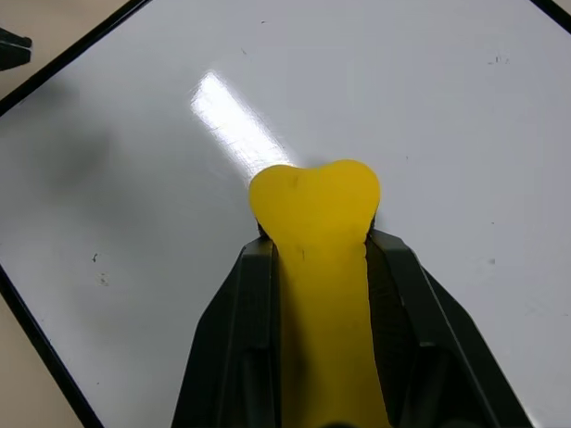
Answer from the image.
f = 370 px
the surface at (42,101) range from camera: 4.9 in.
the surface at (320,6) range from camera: 5.0 in.
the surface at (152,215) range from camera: 4.6 in.
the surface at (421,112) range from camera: 4.7 in.
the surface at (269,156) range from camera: 4.8 in.
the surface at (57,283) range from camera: 4.4 in.
